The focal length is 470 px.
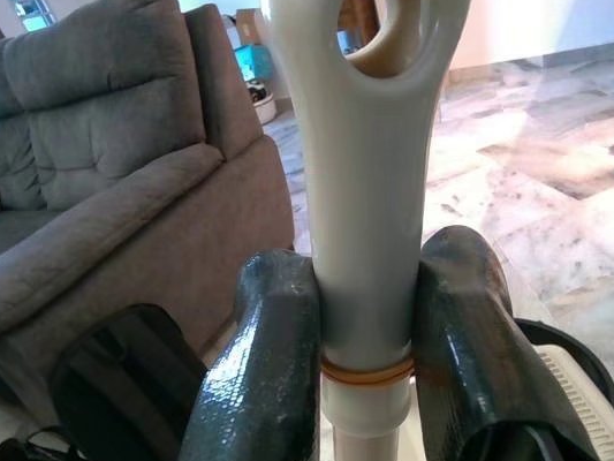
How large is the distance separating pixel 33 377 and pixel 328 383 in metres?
0.973

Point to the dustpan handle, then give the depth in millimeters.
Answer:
(365, 179), 71 millimeters

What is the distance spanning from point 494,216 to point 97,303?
1.157 meters

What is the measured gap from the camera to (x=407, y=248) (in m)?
0.080

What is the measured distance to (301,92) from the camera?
0.222 ft

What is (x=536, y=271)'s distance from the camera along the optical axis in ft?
3.904

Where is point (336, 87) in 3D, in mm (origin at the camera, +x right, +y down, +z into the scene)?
(4, -20, 64)

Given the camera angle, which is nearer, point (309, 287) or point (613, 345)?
point (309, 287)

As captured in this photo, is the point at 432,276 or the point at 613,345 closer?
the point at 432,276

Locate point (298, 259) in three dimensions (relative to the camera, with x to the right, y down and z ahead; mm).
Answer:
(-2, 6, 96)

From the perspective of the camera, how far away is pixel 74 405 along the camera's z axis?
2.879 ft

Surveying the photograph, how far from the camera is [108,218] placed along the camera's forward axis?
0.985 meters

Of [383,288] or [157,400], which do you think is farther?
[157,400]

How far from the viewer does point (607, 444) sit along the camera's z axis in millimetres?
423

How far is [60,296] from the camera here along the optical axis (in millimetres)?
904

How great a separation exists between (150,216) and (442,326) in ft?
3.421

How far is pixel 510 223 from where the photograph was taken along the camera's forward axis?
1.406 metres

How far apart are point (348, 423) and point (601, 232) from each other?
1.389 metres
